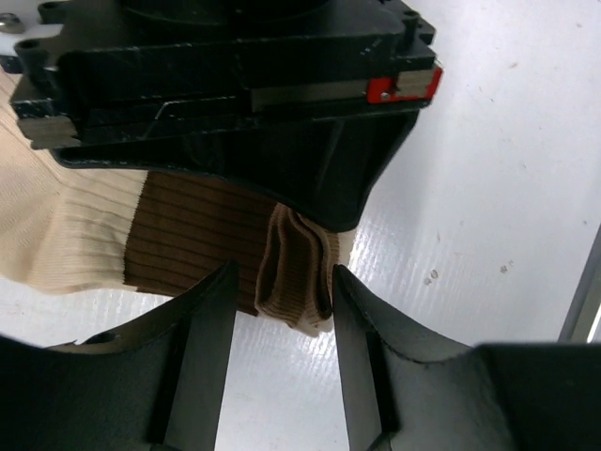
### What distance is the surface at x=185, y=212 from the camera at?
171 millimetres

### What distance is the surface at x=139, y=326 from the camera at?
83 millimetres

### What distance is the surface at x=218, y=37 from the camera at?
72 millimetres

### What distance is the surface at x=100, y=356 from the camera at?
47 millimetres

